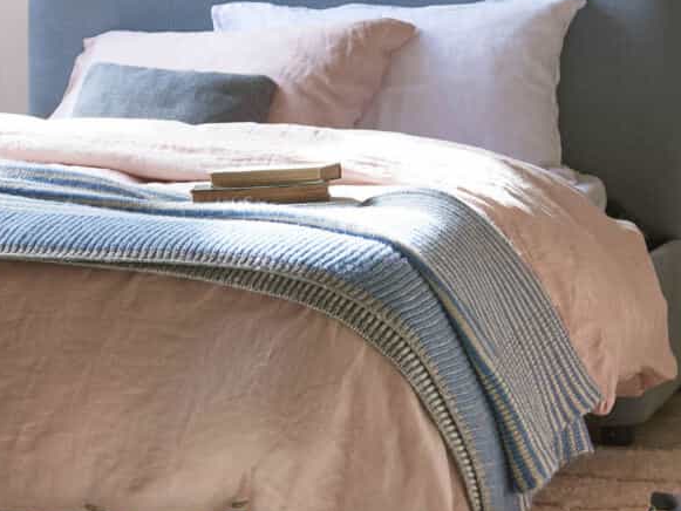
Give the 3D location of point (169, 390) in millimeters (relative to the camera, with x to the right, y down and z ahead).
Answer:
(-236, 186, 2721)

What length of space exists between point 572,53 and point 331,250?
75.3 inches

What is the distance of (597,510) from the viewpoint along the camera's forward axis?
11.0 feet

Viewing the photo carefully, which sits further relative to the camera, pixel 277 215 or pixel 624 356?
pixel 624 356

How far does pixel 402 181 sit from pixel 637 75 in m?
1.27

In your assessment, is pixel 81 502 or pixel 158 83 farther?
pixel 158 83

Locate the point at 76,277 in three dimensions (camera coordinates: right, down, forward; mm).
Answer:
(-377, 31, 2807)

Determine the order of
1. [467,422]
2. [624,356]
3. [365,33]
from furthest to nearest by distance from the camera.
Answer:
[365,33] → [624,356] → [467,422]

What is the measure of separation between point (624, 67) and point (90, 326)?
6.70 feet

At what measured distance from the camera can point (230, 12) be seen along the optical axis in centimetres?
465

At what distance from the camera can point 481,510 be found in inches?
108

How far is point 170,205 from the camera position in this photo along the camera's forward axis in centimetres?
300

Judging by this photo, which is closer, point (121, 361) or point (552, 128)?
point (121, 361)

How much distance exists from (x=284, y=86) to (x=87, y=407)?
160 centimetres

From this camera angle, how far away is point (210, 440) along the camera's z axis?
2.68 m

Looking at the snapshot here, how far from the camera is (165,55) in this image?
4422mm

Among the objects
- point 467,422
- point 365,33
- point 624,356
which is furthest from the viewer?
point 365,33

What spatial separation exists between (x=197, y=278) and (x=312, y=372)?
22 cm

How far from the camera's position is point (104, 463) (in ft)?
8.98

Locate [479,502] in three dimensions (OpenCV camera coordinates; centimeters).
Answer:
(19, 34, 275)

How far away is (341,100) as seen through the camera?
4257mm

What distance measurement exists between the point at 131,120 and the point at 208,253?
1225 millimetres

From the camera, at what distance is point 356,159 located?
3486mm
